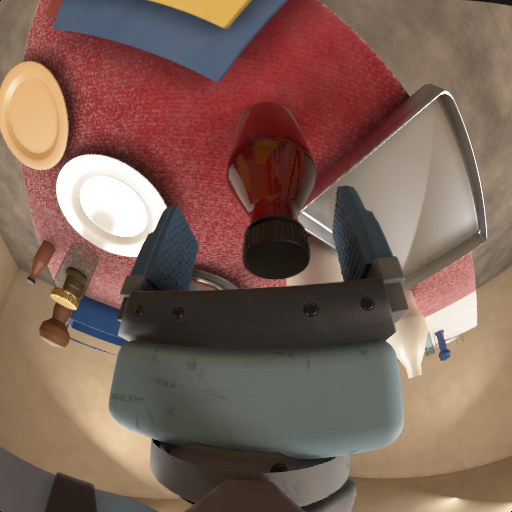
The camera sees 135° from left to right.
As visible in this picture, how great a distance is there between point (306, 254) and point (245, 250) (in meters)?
0.027

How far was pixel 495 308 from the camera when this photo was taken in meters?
1.855

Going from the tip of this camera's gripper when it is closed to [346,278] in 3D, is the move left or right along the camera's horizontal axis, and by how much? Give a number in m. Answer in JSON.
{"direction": "right", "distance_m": 0.045}

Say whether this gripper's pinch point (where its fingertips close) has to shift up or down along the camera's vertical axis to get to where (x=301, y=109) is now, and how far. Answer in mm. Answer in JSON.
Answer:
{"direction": "up", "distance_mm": 131}

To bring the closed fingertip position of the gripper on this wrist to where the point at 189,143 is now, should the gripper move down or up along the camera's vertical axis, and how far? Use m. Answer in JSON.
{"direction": "up", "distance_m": 0.109}

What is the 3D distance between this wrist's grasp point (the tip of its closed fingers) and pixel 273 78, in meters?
0.157

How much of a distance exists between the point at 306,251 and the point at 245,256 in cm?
2.7

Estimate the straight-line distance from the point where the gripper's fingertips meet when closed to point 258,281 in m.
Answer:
0.345

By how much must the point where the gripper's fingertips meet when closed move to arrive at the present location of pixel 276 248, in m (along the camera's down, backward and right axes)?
(0.020, 0.037, 0.007)

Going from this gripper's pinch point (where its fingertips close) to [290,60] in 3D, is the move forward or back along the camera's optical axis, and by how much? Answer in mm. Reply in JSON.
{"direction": "forward", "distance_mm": 18}

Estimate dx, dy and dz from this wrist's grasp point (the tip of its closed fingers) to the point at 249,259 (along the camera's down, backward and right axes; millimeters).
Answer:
(24, 30, -5)

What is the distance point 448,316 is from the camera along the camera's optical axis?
0.769 m

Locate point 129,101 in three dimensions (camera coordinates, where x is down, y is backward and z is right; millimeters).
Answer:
(-173, -171, -141)

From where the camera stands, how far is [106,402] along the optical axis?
6.872 feet

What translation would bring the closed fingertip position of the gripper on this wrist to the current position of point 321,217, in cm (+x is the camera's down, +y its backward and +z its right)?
(-3.4, -17.9, 9.5)

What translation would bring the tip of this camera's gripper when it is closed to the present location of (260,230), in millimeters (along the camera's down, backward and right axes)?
(12, 35, 0)

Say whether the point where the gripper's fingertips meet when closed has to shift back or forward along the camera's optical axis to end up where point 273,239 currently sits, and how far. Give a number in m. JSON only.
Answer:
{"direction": "back", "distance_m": 0.041}

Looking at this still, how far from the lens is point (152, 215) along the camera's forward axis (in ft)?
0.965

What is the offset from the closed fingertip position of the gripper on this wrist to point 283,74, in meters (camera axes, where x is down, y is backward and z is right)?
(-0.155, -0.031, 0.025)

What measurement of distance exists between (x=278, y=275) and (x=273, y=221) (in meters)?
0.029
